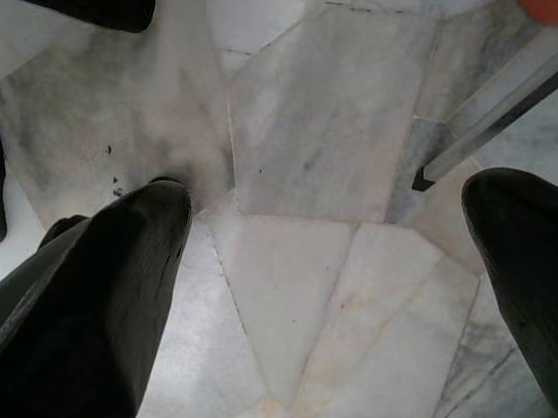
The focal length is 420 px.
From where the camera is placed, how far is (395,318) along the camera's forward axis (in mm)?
702

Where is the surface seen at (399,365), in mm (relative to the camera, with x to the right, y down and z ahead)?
(207, 270, 720)

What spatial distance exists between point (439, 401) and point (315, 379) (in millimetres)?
233

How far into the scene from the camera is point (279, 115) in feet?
2.033

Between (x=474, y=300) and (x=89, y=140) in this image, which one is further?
(x=474, y=300)

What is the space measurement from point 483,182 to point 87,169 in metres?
0.605

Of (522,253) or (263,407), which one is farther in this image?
(263,407)

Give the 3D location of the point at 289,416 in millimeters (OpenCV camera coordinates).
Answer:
(18, 358, 715)

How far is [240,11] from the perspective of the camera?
588 millimetres

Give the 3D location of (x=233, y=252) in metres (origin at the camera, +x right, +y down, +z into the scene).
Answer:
(-0.071, 0.068, 0.652)

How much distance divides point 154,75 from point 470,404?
0.770 metres

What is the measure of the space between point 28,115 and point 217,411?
1.802 feet

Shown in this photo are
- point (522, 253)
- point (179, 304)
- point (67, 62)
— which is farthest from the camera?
point (179, 304)

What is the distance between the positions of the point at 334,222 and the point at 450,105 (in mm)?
252

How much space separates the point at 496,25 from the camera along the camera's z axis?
628mm

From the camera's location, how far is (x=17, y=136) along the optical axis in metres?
0.585

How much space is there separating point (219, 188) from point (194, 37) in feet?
0.716

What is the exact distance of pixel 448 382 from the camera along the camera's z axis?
0.738 metres

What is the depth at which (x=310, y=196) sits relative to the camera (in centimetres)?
64.8

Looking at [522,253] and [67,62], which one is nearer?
[522,253]

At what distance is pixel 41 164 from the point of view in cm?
59.6

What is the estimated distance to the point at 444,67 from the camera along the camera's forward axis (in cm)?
63.0

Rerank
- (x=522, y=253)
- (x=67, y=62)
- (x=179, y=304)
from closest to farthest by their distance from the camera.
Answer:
1. (x=522, y=253)
2. (x=67, y=62)
3. (x=179, y=304)
